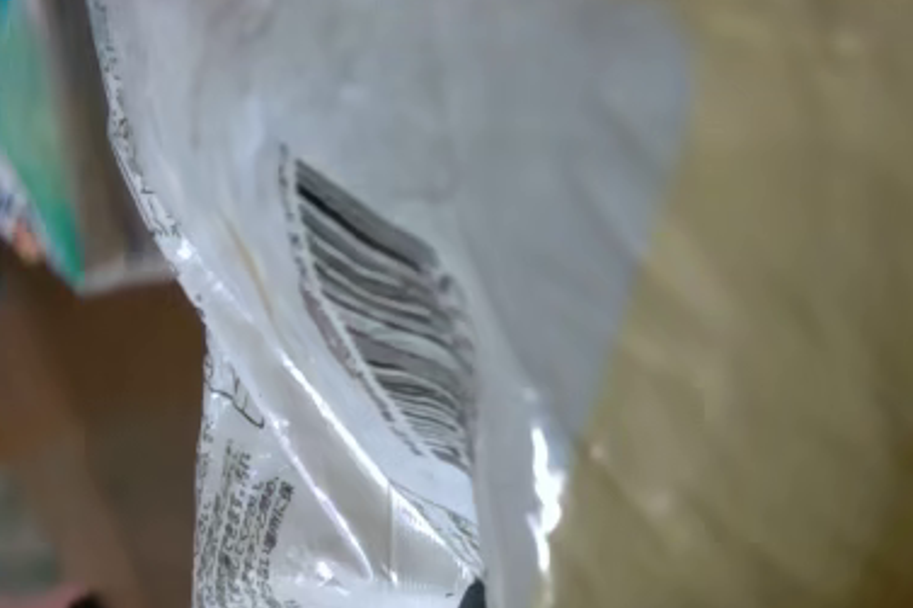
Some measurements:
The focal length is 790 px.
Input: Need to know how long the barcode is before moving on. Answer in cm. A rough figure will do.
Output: 3
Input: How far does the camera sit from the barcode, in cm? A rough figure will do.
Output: 8
